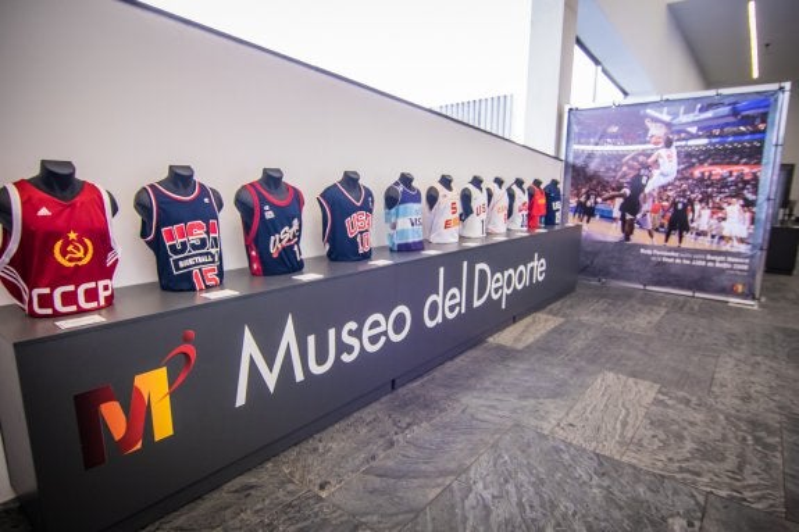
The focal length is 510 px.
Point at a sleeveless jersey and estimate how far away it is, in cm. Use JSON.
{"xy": [184, 238], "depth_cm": 283.2}
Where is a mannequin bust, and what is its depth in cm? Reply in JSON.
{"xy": [173, 185], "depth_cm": 284.0}
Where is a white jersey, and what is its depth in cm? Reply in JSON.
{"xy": [442, 217], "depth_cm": 473.6}
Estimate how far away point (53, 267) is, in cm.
240.7
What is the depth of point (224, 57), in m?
3.299
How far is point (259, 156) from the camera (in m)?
3.542
